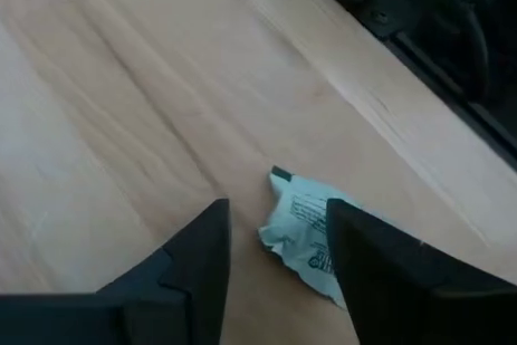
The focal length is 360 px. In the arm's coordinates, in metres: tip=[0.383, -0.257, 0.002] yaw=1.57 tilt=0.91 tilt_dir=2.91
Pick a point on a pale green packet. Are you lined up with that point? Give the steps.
Pale green packet: at (291, 235)
Spot straight below the gripper: (267, 218)
Error right in the image ≈ 0.008 m
Error up in the image ≈ -0.004 m
Image right, in the arm's axes = (cos(yaw), sin(yaw)) = (cos(1.57), sin(1.57)) = (0.001, 1.000)
Image up, in the arm's axes = (-sin(yaw), cos(yaw)) = (-1.000, 0.001)
Move = error right × image right + error up × image up = 0.008 × (0.001, 1.000) + (-0.004) × (-1.000, 0.001) = (0.004, 0.008) m
Target = tip + move = (0.383, -0.257) + (0.004, 0.008) = (0.387, -0.249) m
Distance to move = √(0.004² + 0.008²) = 0.009 m
Lined up (within 0.02 m)? 0.009 < 0.02, so yes
